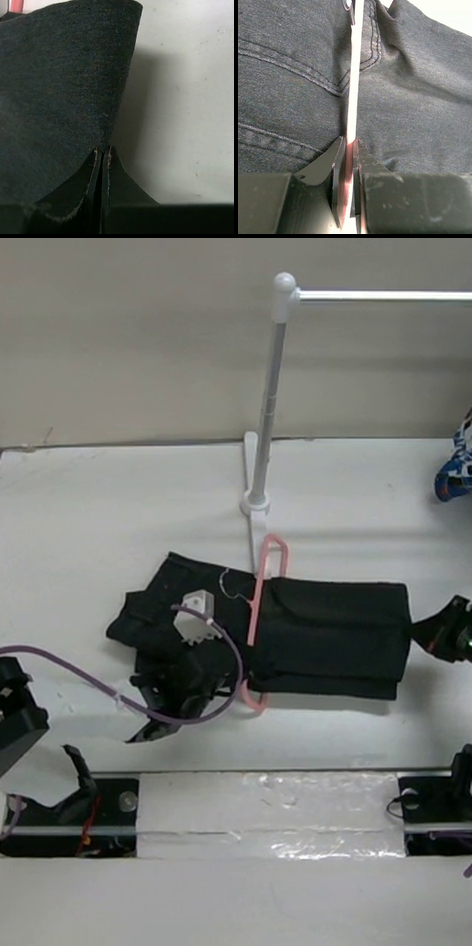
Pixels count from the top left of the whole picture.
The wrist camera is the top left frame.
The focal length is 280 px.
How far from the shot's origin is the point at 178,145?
0.199 meters

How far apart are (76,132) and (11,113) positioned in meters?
0.080

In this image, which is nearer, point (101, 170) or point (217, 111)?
point (101, 170)

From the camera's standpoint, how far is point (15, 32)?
0.214m

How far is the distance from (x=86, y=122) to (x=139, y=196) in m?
0.091

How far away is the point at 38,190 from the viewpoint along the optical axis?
22.2cm

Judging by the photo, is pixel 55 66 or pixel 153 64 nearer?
pixel 55 66

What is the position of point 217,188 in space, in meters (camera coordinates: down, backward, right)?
(0.047, -0.182, 0.066)

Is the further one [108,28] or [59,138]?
[59,138]

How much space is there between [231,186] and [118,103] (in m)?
0.090

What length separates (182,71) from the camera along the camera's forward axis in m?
0.199

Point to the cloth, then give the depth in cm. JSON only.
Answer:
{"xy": [43, 87], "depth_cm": 19.2}

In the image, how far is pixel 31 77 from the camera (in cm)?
20.1

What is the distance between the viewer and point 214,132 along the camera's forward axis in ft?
0.603

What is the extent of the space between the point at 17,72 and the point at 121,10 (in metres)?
0.101

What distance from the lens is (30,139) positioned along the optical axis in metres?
0.226

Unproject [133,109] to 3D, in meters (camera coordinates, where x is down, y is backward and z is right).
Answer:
(-0.006, -0.224, 0.013)

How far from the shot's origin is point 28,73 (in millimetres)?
203
